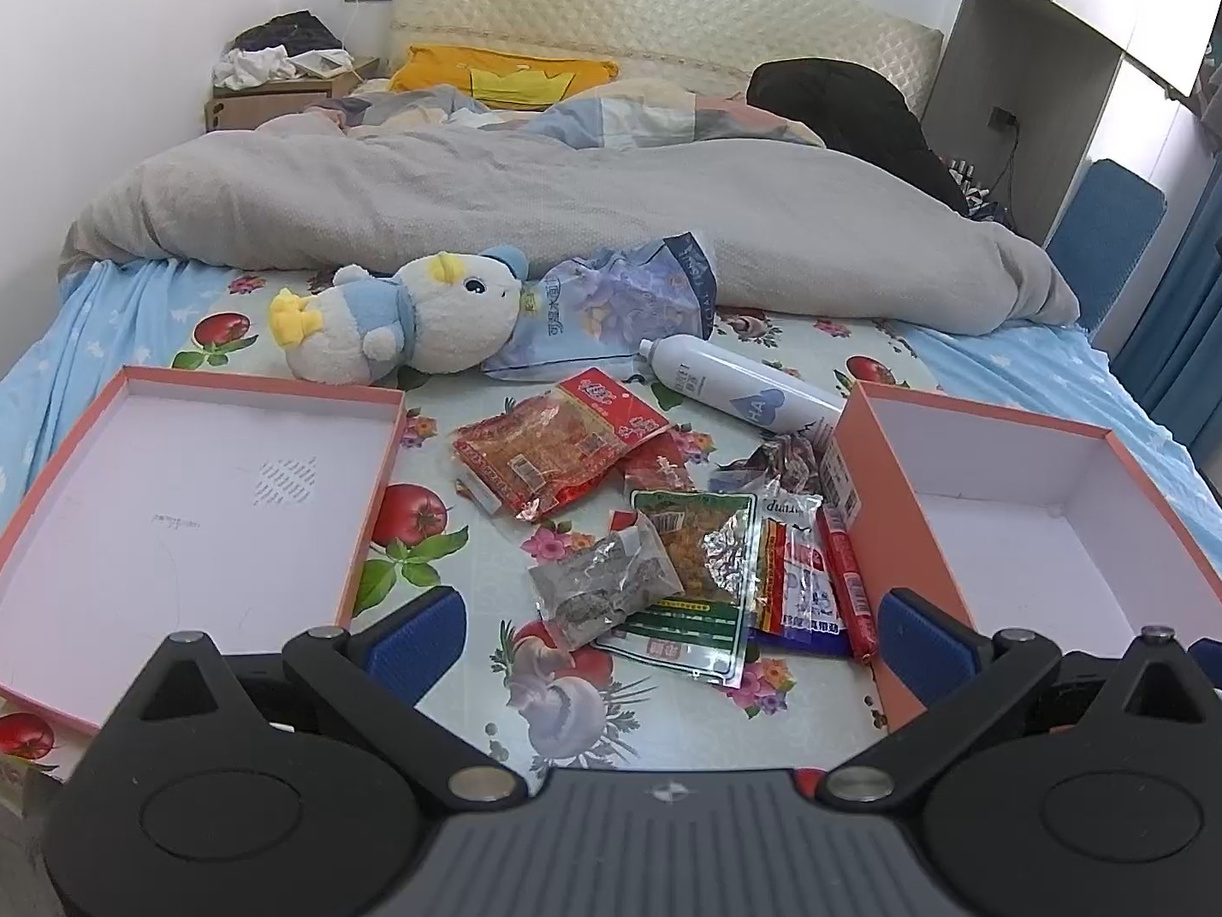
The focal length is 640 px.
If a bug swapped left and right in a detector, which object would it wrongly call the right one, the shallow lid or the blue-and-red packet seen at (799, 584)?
the shallow lid
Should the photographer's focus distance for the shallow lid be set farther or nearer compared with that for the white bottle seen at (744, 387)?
nearer
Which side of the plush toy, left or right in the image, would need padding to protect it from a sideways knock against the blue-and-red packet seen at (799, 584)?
right
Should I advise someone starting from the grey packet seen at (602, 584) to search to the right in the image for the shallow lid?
no
